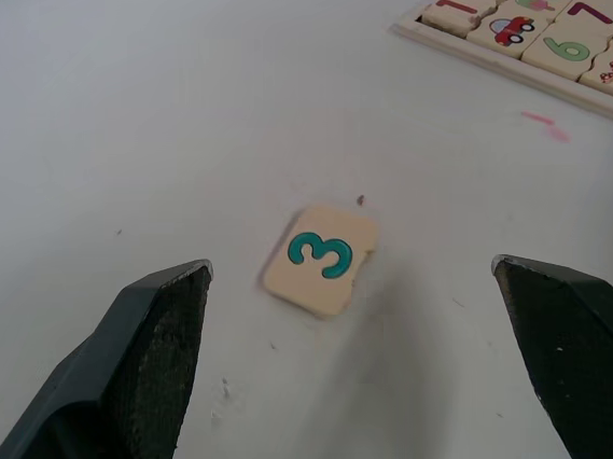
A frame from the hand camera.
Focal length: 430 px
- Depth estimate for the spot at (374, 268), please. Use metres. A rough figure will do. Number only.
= 0.14
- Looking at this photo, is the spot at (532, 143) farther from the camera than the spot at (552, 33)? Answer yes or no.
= no
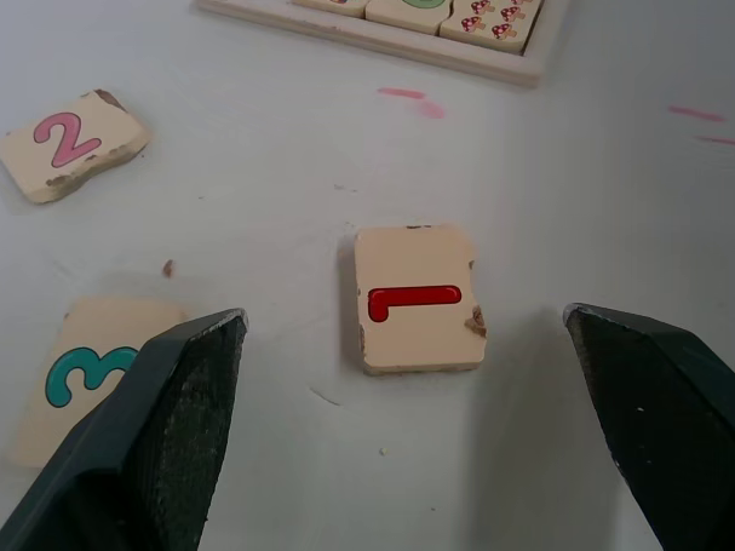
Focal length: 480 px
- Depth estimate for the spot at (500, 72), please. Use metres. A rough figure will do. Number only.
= 0.15
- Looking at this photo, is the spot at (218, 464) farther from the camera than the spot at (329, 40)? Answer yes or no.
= no
